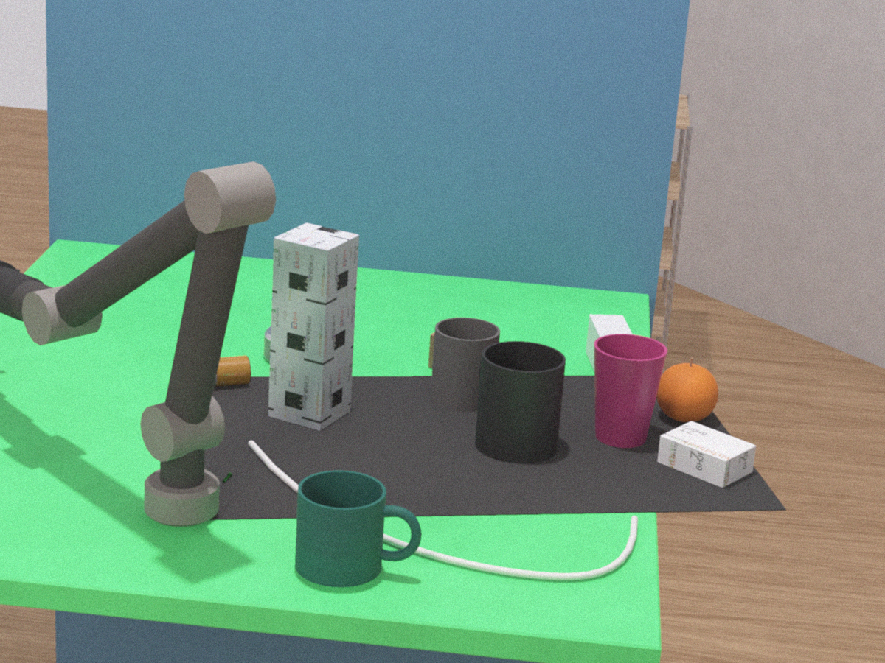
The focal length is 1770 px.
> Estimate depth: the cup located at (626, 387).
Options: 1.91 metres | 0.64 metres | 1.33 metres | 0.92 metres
1.91 metres
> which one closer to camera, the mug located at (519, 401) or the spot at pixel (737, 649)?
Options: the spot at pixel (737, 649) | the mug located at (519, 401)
the mug located at (519, 401)
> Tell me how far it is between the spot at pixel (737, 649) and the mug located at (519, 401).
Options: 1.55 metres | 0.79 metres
1.55 metres
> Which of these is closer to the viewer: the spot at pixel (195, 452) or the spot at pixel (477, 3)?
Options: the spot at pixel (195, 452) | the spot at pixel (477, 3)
the spot at pixel (195, 452)
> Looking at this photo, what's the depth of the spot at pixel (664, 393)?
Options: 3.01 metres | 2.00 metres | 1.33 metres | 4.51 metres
2.00 metres
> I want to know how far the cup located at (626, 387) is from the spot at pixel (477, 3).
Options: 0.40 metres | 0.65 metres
0.65 metres
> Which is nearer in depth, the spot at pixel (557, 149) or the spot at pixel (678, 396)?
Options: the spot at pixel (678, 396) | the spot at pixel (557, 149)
the spot at pixel (678, 396)
